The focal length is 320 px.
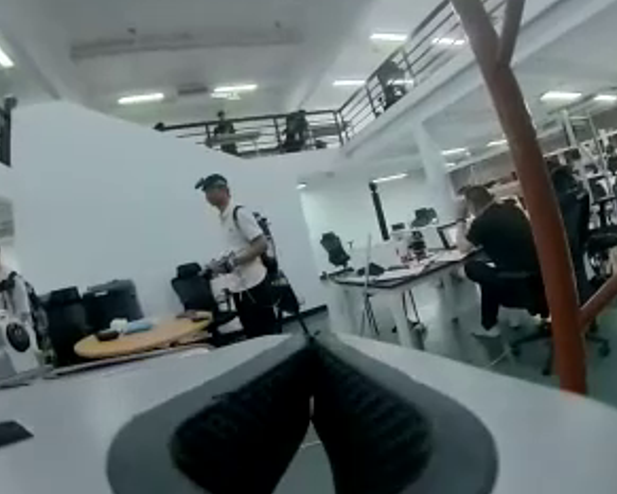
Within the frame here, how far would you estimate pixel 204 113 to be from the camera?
8.65 metres

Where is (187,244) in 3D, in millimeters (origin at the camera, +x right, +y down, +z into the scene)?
(-1595, 7, 4144)

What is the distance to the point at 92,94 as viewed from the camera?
739.0 centimetres

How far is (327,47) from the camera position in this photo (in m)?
7.24

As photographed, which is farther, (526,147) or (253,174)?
(253,174)

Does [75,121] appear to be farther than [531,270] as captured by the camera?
Yes

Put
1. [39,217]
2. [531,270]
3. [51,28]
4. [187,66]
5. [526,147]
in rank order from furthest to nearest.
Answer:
[187,66], [51,28], [39,217], [531,270], [526,147]

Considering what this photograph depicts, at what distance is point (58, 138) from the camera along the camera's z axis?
11.612ft

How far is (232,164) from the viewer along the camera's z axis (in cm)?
447.9

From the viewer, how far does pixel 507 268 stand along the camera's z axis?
2.02 m

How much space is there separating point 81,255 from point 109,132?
169.8 centimetres

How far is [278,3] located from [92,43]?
442.2 centimetres

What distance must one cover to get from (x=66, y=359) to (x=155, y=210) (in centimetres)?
207.0

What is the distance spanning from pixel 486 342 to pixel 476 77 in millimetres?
3002

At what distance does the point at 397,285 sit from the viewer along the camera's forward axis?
6.830 ft

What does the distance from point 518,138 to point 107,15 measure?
7.70 m

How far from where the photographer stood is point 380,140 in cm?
559.9

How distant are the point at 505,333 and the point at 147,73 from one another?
9273 millimetres

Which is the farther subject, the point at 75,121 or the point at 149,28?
the point at 149,28

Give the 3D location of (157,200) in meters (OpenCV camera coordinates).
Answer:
(-2.011, -0.565, 4.025)

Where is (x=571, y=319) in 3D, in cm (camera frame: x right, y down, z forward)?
(27.4, 8.9, 28.8)

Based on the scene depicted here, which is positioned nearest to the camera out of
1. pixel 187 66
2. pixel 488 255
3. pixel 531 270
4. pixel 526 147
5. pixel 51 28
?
pixel 526 147

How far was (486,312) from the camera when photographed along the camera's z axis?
250.1 centimetres
